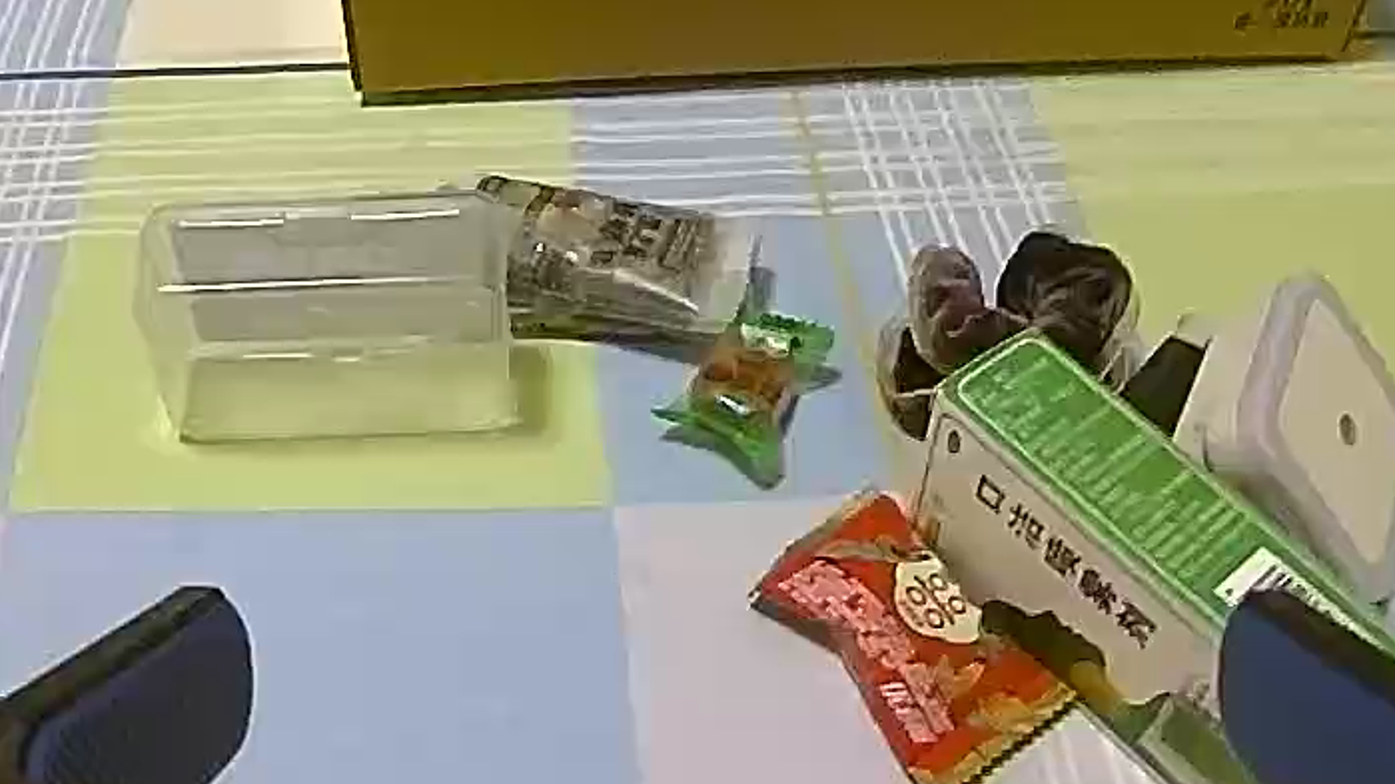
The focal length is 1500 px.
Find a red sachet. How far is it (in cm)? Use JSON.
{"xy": [915, 643], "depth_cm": 30.6}
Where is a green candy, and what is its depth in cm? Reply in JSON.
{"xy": [751, 388], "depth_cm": 35.7}
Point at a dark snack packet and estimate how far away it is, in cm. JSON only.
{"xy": [611, 254], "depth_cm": 37.2}
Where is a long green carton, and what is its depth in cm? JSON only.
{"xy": [1100, 553], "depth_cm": 28.3}
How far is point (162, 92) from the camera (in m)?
0.440
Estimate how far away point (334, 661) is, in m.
0.309
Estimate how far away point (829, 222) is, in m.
0.423
